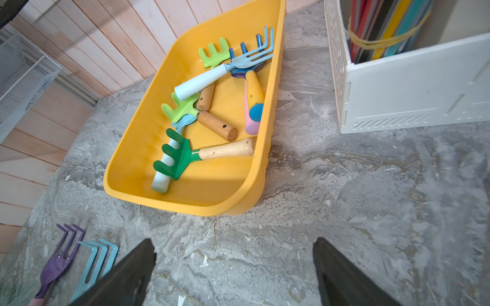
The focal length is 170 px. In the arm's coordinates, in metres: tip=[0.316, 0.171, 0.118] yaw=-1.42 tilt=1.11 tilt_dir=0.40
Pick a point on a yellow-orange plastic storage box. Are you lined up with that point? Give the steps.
Yellow-orange plastic storage box: pixel (218, 186)
Spot straight below the gripper: (282, 260)
Error right in the image ≈ -0.077 m
Error up in the image ≈ 0.086 m
Image right, in the arm's axes = (cos(yaw), sin(yaw)) = (cos(-1.42), sin(-1.42)) = (0.150, -0.989)
Image up, in the arm's axes = (-sin(yaw), cos(yaw)) = (0.989, 0.150)
Move = error right * image right + error up * image up = -0.077 * (0.150, -0.989) + 0.086 * (0.989, 0.150) = (0.074, 0.089) m
Goal = tip + move = (0.316, 0.171) + (0.074, 0.089) = (0.390, 0.260) m
Length of the move = sqrt(0.074^2 + 0.089^2) = 0.116 m
Lined up (within 0.02 m)? 0.116 >= 0.02, so no
